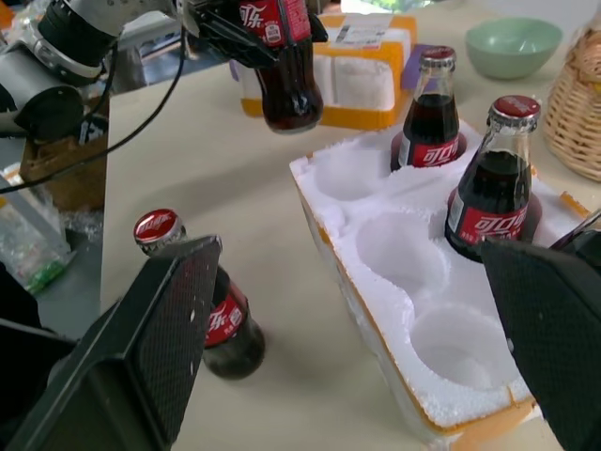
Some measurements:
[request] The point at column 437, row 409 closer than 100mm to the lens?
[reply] no
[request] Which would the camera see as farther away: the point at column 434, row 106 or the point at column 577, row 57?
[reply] the point at column 577, row 57
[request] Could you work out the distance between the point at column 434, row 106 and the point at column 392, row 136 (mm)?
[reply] 61mm
